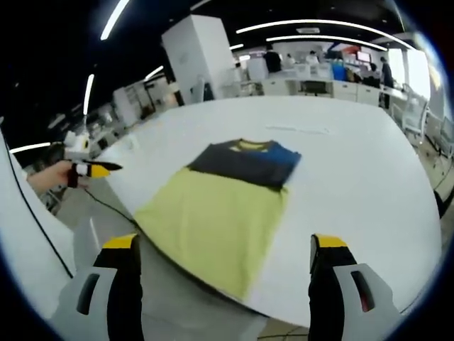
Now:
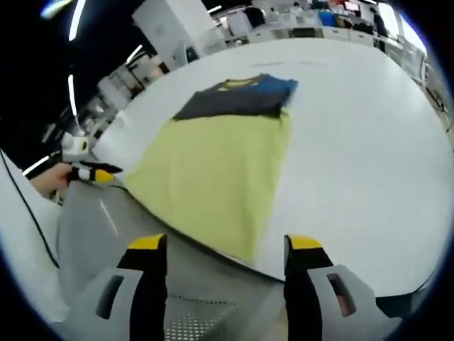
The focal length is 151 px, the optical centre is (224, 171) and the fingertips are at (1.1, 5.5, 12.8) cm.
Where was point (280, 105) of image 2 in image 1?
[283, 181]
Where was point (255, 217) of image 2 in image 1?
[249, 273]
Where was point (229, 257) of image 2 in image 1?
[226, 295]
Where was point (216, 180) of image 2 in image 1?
[222, 237]
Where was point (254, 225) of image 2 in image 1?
[248, 278]
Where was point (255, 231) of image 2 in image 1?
[248, 281]
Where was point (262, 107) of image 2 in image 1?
[267, 180]
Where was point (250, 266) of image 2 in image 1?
[242, 303]
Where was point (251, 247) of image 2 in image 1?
[246, 291]
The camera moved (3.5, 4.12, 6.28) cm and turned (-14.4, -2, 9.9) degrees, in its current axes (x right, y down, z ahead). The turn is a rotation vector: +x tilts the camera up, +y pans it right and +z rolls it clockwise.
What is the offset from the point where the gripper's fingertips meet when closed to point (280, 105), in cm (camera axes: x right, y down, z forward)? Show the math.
In image 1: (283, 181)
Lens distortion: too large to triangulate
Estimated depth ≈ 24.6 cm
Right of the camera ≈ 10.3 cm
Down from the camera ≈ -12.1 cm
Offset = (right, down, depth) - fingertips = (10.3, -12.1, 24.6) - (1.1, 5.5, 12.8) = (9.2, -17.6, 11.8) cm
Between the fingers? no
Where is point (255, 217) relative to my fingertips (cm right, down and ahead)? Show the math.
In image 1: (249, 273)
Lens distortion: too large to triangulate
Estimated depth ≈ 16.3 cm
Right of the camera ≈ 3.5 cm
Down from the camera ≈ 5.3 cm
Offset = (right, down, depth) - fingertips = (3.5, 5.3, 16.3) - (1.1, 5.5, 12.8) = (2.4, -0.2, 3.5) cm
Between the fingers? no
